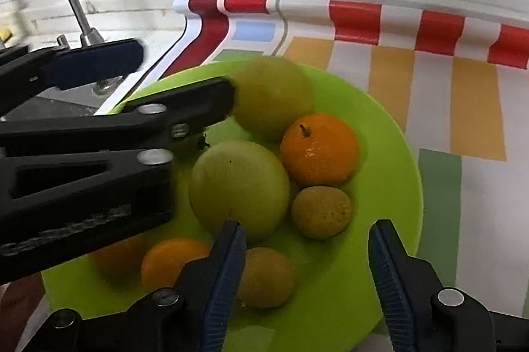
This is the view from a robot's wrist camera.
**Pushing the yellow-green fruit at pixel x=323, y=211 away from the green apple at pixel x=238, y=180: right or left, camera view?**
right

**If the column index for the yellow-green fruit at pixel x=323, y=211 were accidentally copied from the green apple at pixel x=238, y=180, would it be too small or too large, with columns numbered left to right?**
too small

